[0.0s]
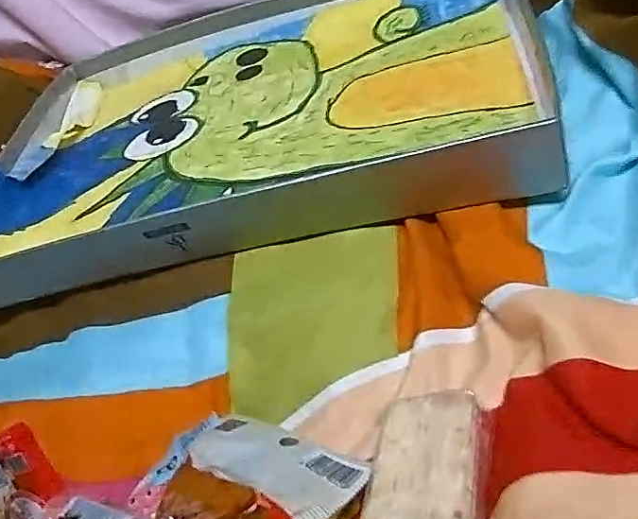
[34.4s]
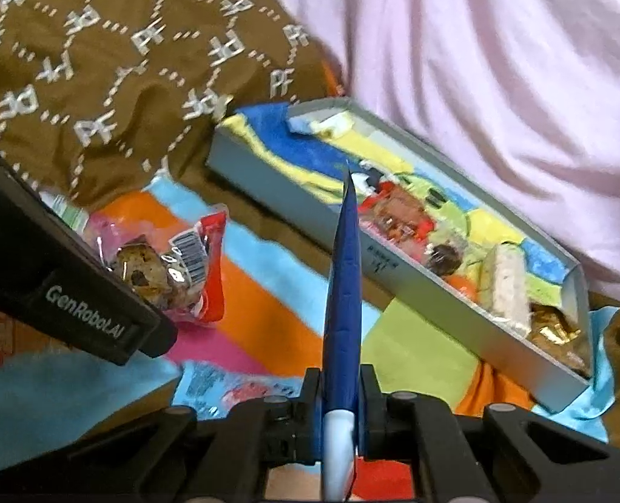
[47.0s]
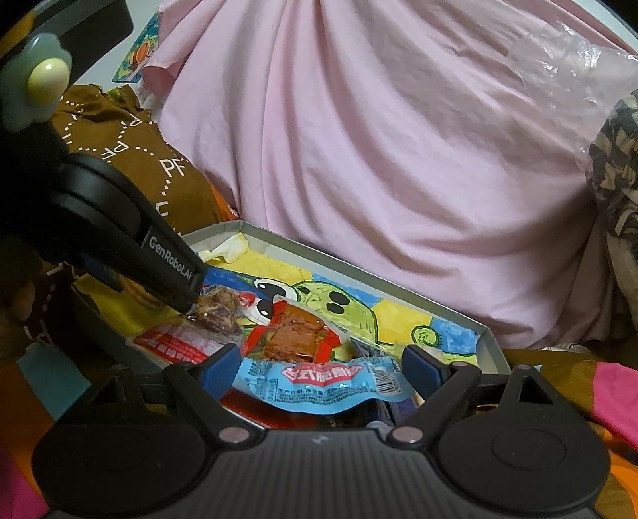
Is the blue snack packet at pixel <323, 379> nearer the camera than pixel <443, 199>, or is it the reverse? the blue snack packet at pixel <323, 379>
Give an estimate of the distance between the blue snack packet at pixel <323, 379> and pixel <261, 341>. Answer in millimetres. 86 millimeters
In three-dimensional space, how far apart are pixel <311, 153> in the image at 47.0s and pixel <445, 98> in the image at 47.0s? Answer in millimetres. 228 millimeters
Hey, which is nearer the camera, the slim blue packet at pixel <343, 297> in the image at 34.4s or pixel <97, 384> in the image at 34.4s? the slim blue packet at pixel <343, 297> in the image at 34.4s
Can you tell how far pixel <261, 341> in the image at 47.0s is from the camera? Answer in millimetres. 211 millimeters
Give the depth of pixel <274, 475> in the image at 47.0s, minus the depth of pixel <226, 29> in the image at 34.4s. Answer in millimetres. -340 millimeters
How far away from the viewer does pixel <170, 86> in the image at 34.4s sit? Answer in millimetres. 330 millimeters
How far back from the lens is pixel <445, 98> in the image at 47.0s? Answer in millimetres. 362 millimeters
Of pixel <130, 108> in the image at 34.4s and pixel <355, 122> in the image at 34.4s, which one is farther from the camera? pixel <355, 122> in the image at 34.4s
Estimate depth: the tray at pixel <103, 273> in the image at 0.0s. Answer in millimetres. 351 millimeters
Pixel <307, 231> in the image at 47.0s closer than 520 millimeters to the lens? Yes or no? yes
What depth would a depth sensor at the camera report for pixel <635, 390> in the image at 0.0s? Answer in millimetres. 218 millimeters
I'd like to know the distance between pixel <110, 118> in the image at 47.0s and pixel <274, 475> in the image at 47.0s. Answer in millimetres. 406 millimeters
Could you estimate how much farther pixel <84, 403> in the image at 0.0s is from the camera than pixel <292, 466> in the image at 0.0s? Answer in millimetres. 68 millimeters
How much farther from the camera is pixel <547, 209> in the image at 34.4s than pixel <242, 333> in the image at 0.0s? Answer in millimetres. 179 millimeters
